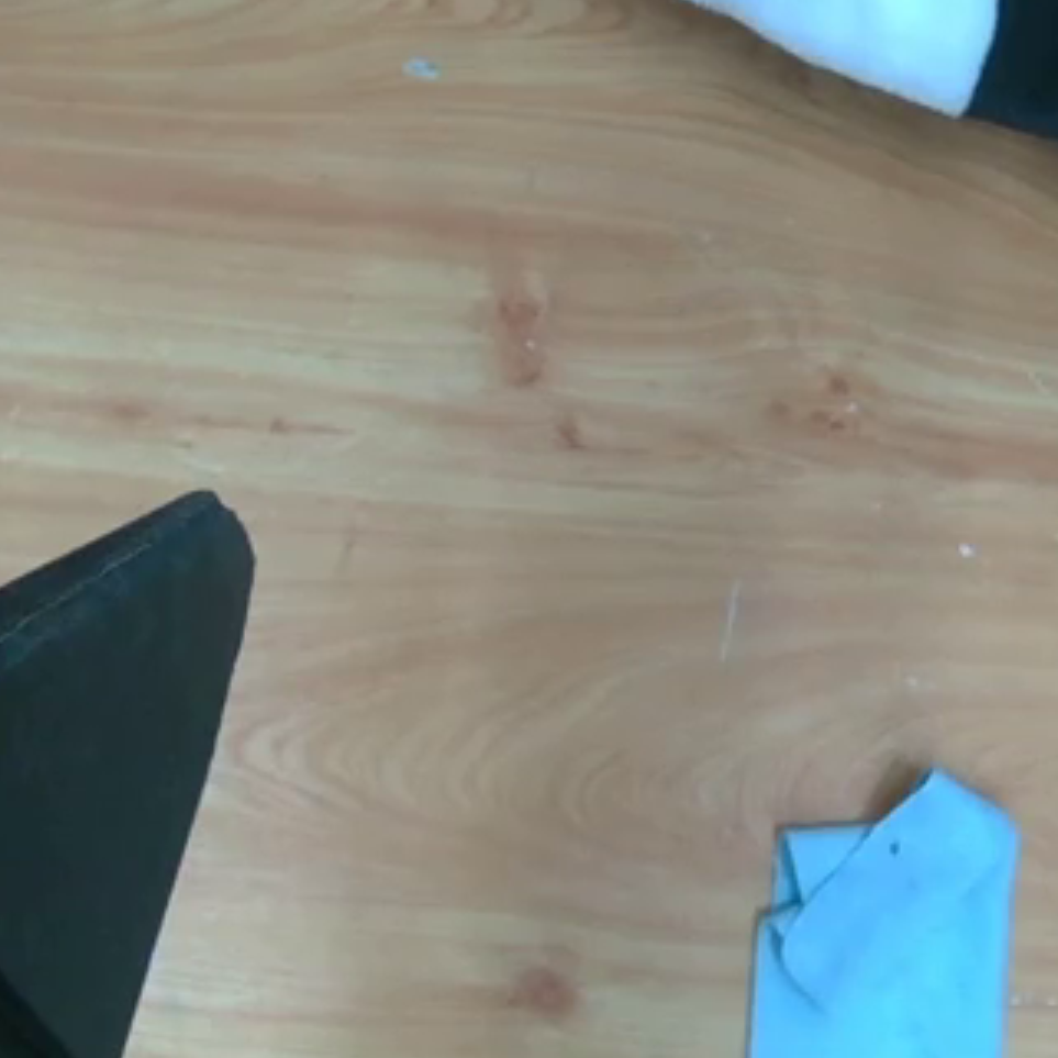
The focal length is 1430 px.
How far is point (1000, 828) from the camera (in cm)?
37.6
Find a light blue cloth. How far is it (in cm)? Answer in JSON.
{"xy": [878, 1026], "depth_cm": 36.6}
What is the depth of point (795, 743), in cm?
38.1
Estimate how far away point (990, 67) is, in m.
0.347
